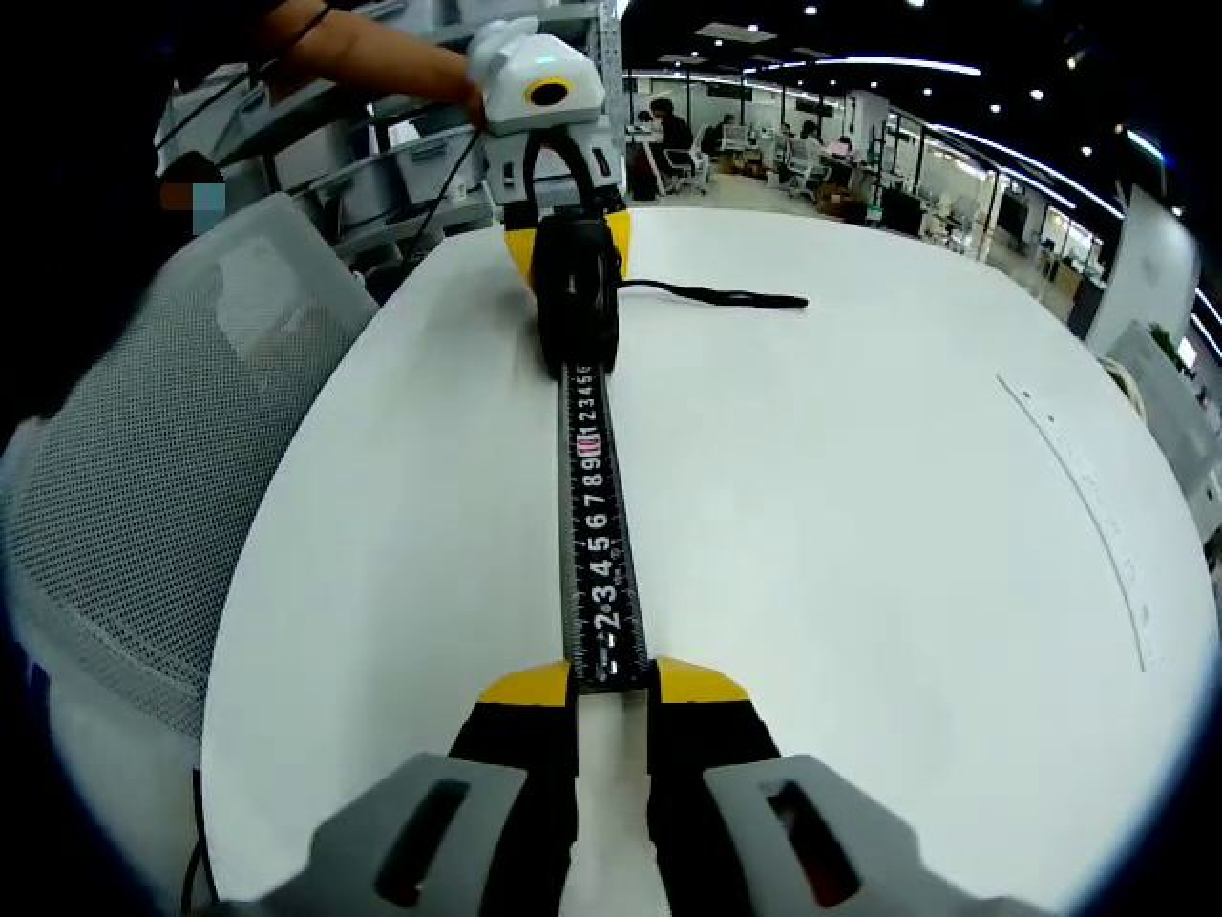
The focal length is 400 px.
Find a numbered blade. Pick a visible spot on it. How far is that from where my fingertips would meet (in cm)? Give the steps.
Where the fingertips would meet: pixel (630, 657), depth ≈ 12.5 cm
Numbered blade: pixel (604, 631), depth ≈ 12.3 cm
Forward = object depth − fingertip depth = 12.3 − 12.5 = -0.2 cm
Right of the fingertips ≈ -0.9 cm
Down from the fingertips ≈ -1.1 cm
Total distance = √(forward² + right² + down²) = √((-0.2)² + (-0.9)² + (-1.1)²) = 1.4 cm
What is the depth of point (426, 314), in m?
0.310
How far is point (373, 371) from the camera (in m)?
0.256
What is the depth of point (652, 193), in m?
3.322
